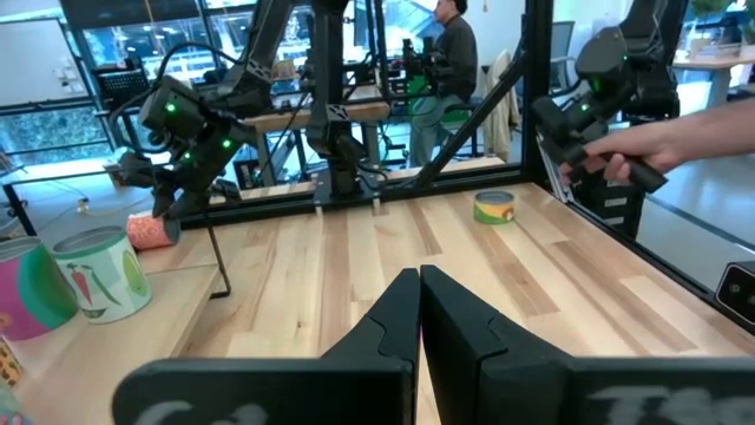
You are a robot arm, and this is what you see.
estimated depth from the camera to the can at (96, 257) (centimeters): 35.8
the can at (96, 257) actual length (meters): 0.095
